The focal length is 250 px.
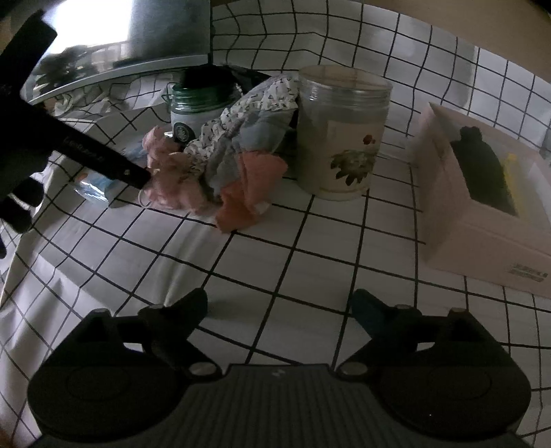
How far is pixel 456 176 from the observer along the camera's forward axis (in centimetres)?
14.7

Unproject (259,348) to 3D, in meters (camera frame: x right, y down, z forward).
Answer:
(-0.010, 0.065, 0.141)

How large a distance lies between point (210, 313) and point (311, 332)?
6.3cm

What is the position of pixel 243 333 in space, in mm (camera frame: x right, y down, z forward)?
(-20, 57, 147)

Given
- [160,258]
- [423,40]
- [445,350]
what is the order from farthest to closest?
[423,40] > [160,258] > [445,350]

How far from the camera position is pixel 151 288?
0.164 meters

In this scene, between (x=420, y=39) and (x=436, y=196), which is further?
(x=420, y=39)

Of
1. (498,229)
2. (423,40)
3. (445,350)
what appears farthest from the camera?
(423,40)

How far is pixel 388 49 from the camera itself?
0.253m

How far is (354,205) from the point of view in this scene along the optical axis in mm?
218

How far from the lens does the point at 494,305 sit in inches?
5.87

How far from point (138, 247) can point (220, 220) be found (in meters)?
0.073

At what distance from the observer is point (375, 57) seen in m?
0.271

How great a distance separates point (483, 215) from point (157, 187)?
24.2cm

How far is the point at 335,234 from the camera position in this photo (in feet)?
0.647

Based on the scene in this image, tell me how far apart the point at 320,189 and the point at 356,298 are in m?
0.114

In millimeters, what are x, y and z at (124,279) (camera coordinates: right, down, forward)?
(-114, 31, 168)

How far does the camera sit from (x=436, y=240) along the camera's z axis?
0.167 m

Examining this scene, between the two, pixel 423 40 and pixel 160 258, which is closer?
pixel 160 258

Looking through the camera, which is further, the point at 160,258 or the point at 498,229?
the point at 160,258

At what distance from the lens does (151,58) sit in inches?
9.97

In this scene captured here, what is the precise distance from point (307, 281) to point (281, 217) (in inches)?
2.37
